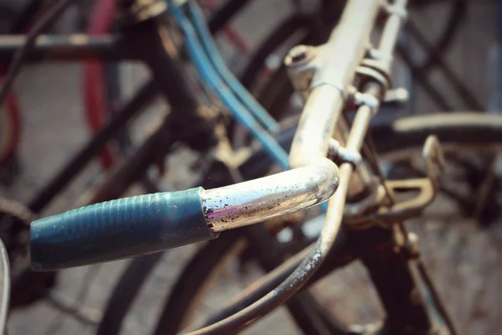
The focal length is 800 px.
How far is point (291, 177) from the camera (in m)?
0.492
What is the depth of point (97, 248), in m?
0.478
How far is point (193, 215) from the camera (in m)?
0.475
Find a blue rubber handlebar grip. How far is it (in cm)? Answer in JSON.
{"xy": [118, 229], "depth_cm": 47.6}
